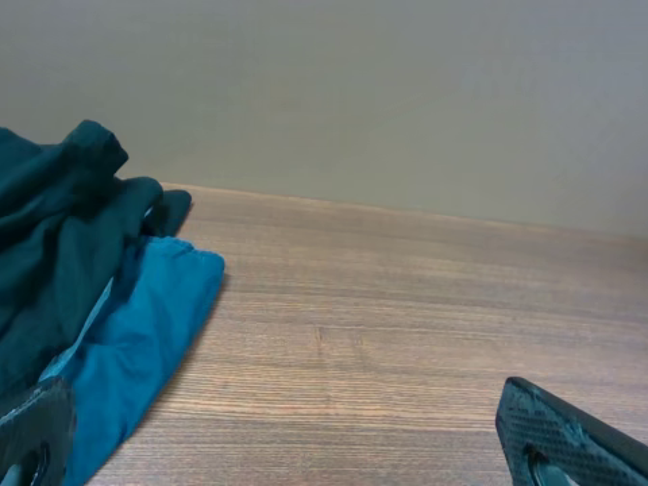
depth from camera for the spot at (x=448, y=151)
I'd say 62.3 cm.
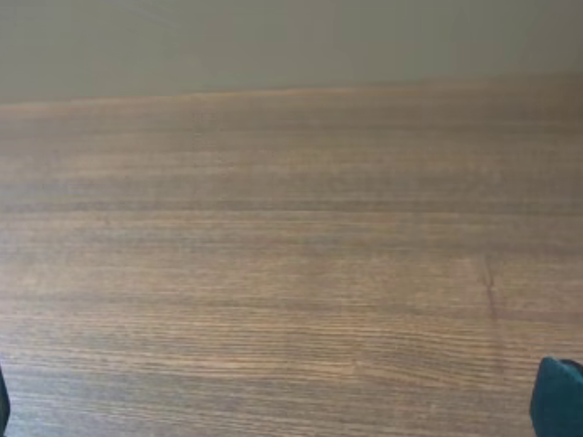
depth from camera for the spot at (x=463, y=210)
I'd say 38.9 cm.
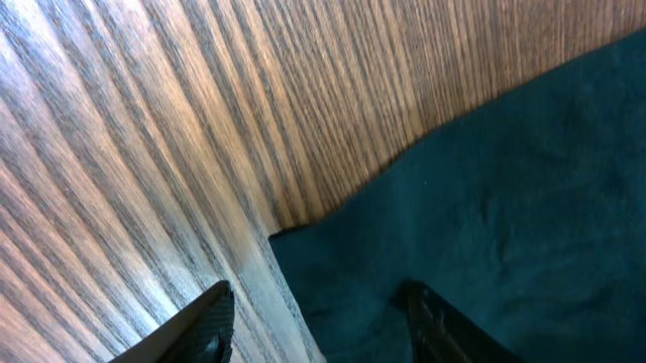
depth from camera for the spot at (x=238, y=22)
I'd say 7.7 cm.
